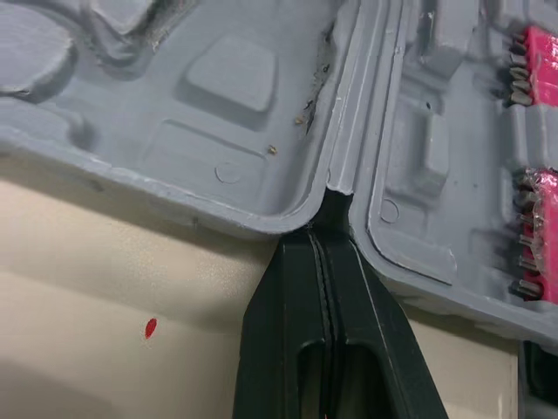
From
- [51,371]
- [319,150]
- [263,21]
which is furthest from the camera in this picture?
[263,21]

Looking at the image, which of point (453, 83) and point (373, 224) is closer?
point (373, 224)

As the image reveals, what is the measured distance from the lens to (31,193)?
0.273 feet

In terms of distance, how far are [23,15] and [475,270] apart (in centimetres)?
14.8

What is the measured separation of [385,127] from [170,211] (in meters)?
0.067

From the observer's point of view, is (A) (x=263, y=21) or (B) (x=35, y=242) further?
(A) (x=263, y=21)

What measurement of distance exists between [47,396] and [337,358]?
63 millimetres

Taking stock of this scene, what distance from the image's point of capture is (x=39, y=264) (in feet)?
0.263

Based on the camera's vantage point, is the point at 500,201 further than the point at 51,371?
Yes

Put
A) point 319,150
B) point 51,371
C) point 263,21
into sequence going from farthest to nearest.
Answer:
point 263,21 → point 319,150 → point 51,371

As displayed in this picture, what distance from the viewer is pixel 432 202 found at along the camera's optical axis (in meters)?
0.113

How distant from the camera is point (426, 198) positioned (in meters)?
0.113

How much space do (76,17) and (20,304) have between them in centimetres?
7.6

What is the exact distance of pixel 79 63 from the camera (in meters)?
0.093

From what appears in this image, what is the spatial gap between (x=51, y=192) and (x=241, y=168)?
0.160 ft

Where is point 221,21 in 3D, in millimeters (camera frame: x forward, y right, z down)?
(114, -19, -63)

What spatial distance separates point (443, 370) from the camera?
101 millimetres

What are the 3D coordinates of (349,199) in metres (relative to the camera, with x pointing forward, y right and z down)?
(0.089, 0.018, -0.003)

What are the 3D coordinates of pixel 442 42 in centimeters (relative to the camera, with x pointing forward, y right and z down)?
(13.4, 6.5, -6.6)

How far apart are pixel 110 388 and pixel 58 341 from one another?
16mm

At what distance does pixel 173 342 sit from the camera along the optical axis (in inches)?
3.31

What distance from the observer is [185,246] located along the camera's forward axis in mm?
92

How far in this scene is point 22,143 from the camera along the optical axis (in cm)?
7.4
